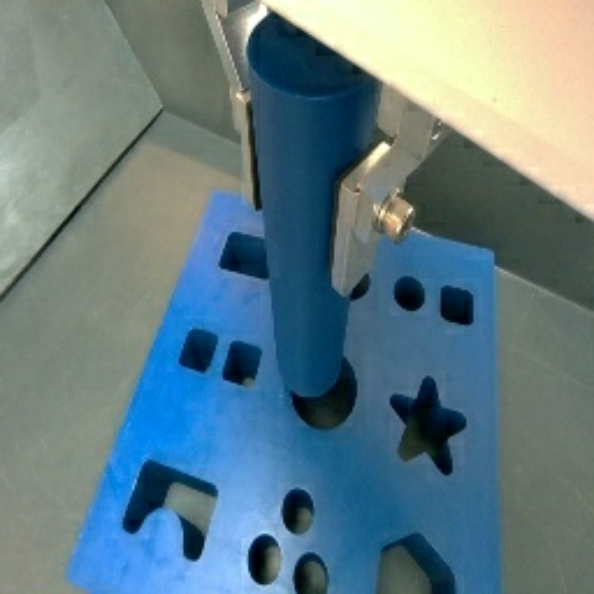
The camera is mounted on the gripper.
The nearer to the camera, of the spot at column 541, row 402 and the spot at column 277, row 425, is the spot at column 277, row 425.
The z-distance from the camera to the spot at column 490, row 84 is 6.1 cm.
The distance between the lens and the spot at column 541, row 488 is 25.0 cm.
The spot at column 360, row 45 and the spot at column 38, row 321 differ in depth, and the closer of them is the spot at column 360, row 45.
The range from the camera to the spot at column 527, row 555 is 23.5 cm.
